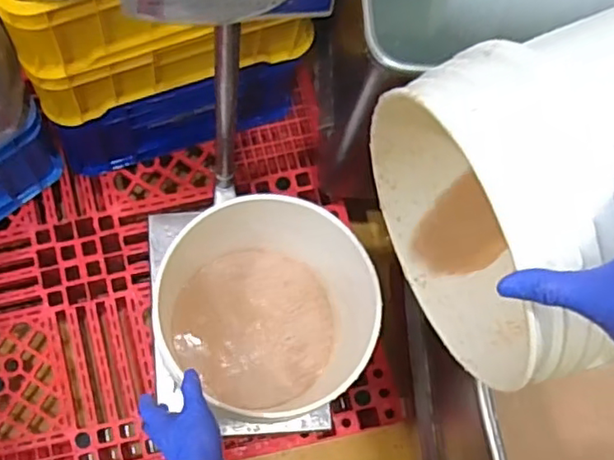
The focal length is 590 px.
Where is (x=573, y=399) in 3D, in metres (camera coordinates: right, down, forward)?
(0.508, 0.342, 1.251)

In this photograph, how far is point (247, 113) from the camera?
50.14 inches

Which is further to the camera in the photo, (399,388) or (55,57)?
(399,388)

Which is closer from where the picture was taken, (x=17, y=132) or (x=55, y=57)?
(x=55, y=57)

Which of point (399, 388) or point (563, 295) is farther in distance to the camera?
point (399, 388)

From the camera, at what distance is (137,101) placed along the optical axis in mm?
1098

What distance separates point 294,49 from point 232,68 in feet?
0.860

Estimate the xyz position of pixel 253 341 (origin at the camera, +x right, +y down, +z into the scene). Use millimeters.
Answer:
(-87, 179, 931)

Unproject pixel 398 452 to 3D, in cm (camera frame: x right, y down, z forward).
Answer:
(20.3, 50.7, 134.7)

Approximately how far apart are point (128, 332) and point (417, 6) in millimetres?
809

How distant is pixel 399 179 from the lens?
0.719 meters

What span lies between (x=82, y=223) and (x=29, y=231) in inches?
4.59

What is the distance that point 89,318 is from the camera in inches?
47.00

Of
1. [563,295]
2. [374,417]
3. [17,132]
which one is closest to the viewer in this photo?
[563,295]

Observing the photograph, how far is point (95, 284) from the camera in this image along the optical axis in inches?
47.86

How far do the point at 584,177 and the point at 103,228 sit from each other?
100.8 centimetres

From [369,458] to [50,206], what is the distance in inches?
36.05

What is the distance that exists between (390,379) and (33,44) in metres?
0.919

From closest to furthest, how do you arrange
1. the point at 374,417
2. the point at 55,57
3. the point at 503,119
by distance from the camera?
the point at 503,119, the point at 55,57, the point at 374,417

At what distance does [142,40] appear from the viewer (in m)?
0.934

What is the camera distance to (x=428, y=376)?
101.8 cm

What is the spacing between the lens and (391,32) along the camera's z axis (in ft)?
3.837

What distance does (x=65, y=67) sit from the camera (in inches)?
35.47
